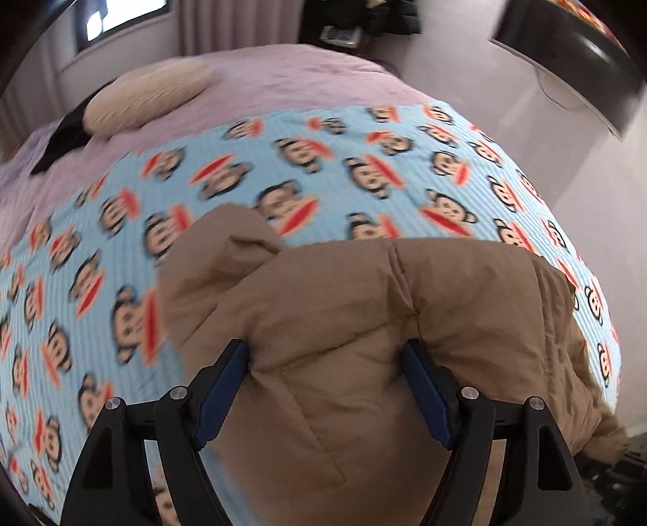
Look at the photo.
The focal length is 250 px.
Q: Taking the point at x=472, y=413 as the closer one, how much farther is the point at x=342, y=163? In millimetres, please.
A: About 271 mm.
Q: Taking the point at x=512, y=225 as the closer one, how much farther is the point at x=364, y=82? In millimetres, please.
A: About 225 mm.
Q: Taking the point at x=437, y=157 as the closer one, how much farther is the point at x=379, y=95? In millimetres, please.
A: About 127 mm.
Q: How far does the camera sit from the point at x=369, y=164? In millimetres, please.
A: Around 339 mm.
